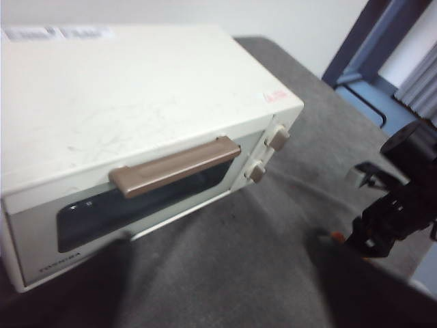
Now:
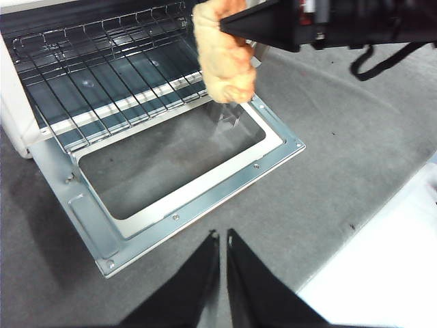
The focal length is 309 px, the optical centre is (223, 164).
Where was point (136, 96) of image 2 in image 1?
[139, 222]
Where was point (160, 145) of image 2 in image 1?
[157, 269]
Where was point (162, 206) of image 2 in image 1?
out of view
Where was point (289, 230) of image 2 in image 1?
out of view
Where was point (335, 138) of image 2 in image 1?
hidden
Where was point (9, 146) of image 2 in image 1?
[4, 274]
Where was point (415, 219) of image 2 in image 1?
out of view
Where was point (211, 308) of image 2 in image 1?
on the gripper
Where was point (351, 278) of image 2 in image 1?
out of view
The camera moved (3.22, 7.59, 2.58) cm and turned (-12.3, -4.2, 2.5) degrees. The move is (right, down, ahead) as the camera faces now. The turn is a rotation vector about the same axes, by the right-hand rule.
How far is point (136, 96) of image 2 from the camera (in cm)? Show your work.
Same point in image 1: (139, 222)
Lens distortion: small
With the camera's turn undone = (139, 222) rotated by (12.3, 4.2, -2.5) degrees = (165, 158)
Shift in y = 158 − 96 = 62 px
Pixels from centre = 158 − 164 = -6 px
Depth = (focal length × move down − pixels from centre × move ahead) / shift = (309 × 7.59 − (-6) × 2.58) / 62 = (2345.31 − (-15.48)) / 62 = 2360.79 / 62 = 38.1 cm
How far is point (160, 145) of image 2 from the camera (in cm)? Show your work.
Same point in image 1: (157, 269)
Lens distortion: small
With the camera's turn undone = (157, 269) rotated by (12.3, 4.2, -2.5) degrees = (186, 200)
Shift in y = 200 − 145 = 55 px
Pixels from centre = 200 − 164 = 36 px
Depth = (focal length × move down − pixels from centre × move ahead) / shift = (309 × 7.59 − 36 × 2.58) / 55 = (2345.31 − 92.88) / 55 = 2252.43 / 55 = 41.0 cm
